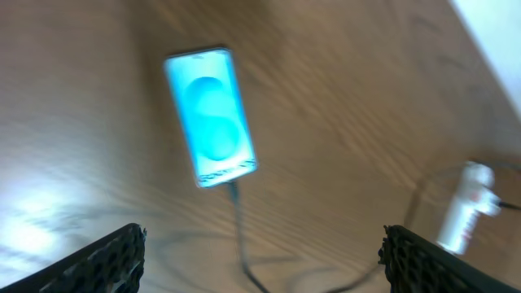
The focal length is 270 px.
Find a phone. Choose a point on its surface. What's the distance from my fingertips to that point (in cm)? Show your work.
Where the fingertips would meet: at (260, 240), depth ≈ 9.5 cm
Phone: at (199, 70), depth ≈ 27.7 cm
Forward = object depth − fingertip depth = 27.7 − 9.5 = 18.2 cm
Right of the fingertips ≈ -6.5 cm
Down from the fingertips ≈ -11.4 cm
Straight-line distance = √(forward² + right² + down²) = √(18.2² + (-6.5)² + (-11.4)²) = 22.4 cm
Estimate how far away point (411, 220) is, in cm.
52.4
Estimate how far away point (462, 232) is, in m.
0.579
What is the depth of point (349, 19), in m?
0.377
